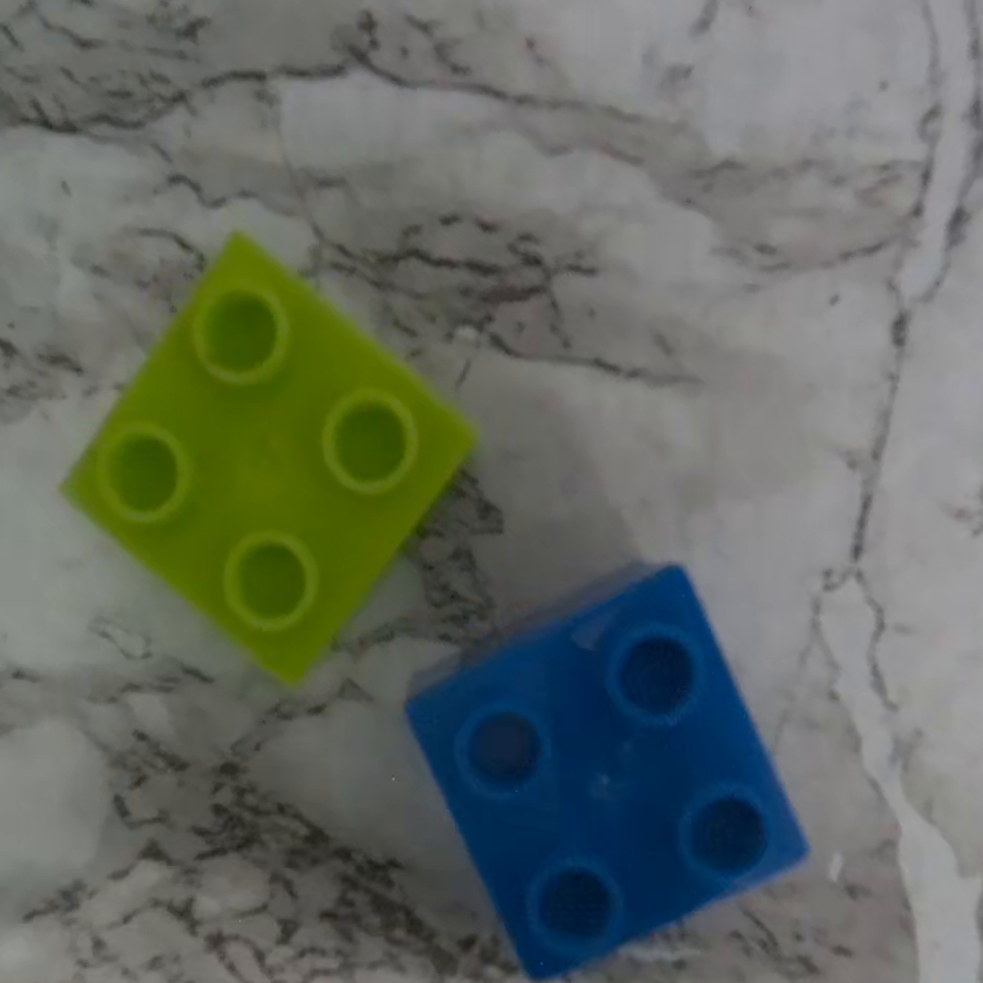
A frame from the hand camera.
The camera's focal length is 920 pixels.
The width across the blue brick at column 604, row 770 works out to 31 mm.
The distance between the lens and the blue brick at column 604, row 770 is 93 mm.
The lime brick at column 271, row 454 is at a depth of 93 mm.
